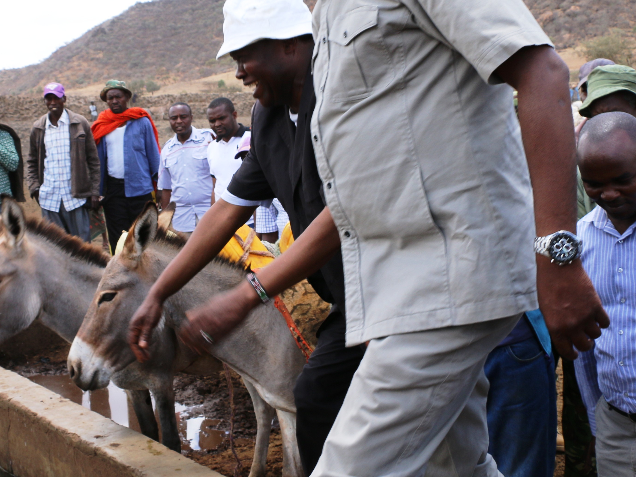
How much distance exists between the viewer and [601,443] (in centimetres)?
292

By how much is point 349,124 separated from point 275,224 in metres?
6.13

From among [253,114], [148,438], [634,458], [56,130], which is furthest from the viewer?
[56,130]

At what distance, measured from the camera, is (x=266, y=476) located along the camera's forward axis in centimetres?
482

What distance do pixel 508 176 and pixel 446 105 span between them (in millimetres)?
221

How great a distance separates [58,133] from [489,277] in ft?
25.6

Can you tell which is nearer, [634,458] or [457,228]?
[457,228]

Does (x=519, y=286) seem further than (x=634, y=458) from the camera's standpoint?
No

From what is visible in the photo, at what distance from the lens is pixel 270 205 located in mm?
7888

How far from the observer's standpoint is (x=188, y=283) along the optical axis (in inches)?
166

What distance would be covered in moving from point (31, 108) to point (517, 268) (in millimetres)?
28288

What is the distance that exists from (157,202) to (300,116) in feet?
18.0

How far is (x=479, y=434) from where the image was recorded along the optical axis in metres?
2.21

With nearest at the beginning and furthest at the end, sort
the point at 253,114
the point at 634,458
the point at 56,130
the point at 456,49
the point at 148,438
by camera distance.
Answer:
the point at 456,49, the point at 634,458, the point at 253,114, the point at 148,438, the point at 56,130

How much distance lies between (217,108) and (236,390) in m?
2.76

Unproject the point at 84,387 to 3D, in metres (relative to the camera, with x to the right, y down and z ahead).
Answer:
(-1.16, 0.74, 4.09)

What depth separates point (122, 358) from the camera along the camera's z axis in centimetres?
419

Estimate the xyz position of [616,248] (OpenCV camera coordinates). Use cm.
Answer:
(96, 3, 286)

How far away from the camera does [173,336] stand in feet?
14.6

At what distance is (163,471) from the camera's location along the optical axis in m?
3.94

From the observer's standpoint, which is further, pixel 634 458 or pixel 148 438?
pixel 148 438

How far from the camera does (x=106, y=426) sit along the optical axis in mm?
4594

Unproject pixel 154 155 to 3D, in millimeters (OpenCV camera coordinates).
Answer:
(-1851, -942, 9301)
